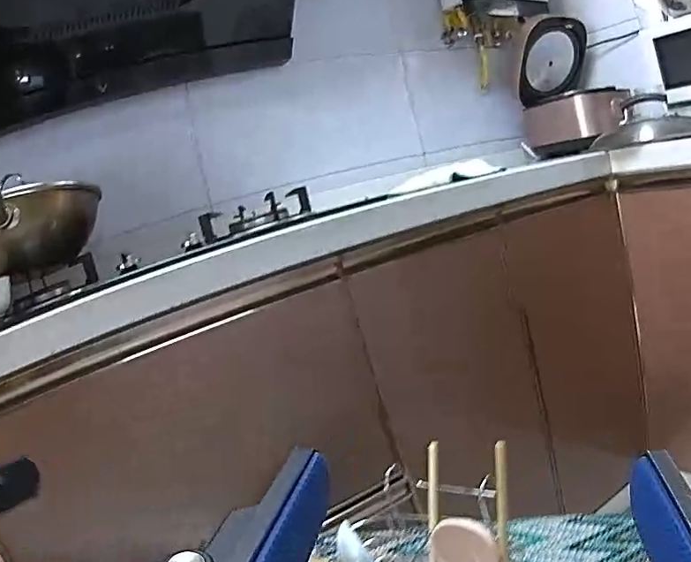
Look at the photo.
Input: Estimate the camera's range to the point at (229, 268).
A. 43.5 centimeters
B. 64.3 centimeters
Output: B
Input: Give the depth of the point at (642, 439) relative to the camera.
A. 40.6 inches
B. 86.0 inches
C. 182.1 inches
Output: A
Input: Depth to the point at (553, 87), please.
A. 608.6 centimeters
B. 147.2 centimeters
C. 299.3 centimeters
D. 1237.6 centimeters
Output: B
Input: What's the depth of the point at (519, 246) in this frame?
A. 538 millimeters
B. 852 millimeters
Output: B
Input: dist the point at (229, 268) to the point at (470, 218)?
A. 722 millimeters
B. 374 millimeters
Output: B
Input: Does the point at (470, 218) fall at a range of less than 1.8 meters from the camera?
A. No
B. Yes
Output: B
